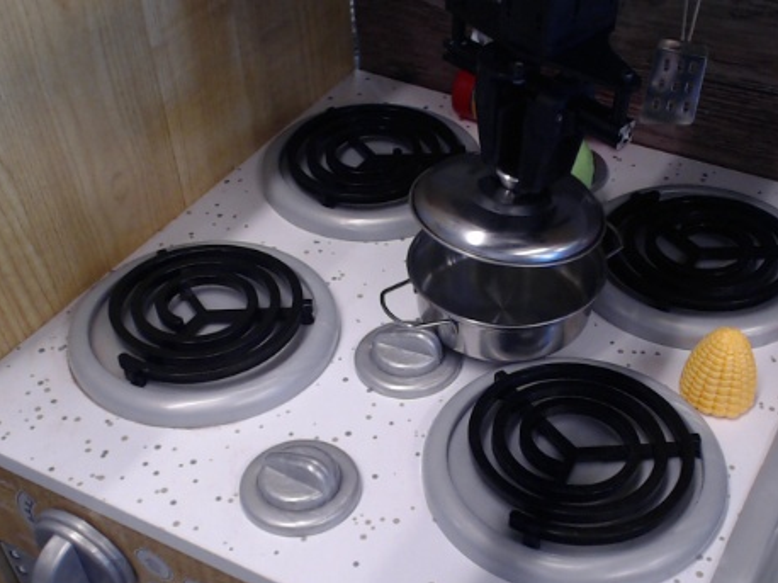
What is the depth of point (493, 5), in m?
0.445
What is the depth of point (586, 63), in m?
0.415
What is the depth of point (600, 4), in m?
0.423
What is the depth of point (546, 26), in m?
0.407
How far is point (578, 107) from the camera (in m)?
0.427
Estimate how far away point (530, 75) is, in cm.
44.2
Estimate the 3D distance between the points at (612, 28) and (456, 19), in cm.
6.9
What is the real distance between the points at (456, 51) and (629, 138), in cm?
9.2
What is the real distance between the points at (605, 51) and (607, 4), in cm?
2.2
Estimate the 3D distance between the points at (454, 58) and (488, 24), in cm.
3.3
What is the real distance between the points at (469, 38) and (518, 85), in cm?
3.8
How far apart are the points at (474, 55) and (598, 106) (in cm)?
6.4
